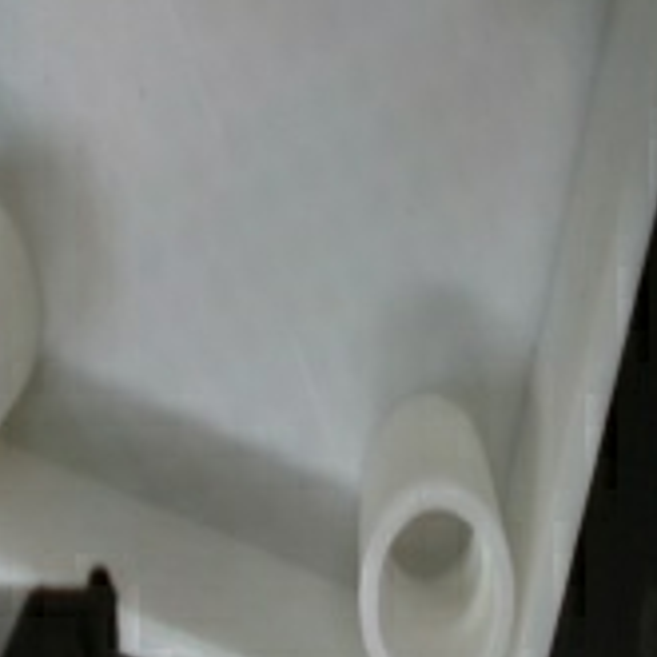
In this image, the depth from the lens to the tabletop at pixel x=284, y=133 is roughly 5.6 inches.
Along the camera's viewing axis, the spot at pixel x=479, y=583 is 5.6 inches out.
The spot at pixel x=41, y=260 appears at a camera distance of 5.9 inches.
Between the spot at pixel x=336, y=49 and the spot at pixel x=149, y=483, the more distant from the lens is the spot at pixel x=149, y=483.
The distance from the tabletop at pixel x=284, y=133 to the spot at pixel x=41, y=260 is 2.4 inches.
